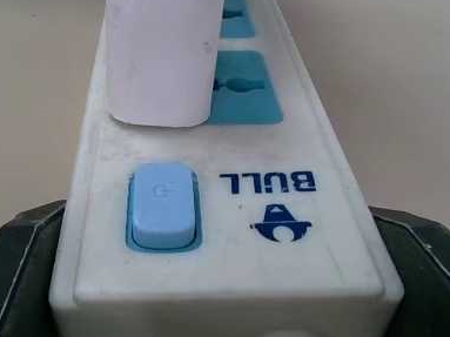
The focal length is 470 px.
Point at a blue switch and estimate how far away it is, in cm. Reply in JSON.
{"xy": [160, 206], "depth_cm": 7.7}
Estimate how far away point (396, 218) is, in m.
0.081
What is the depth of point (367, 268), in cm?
7.1
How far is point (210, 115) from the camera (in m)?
0.098
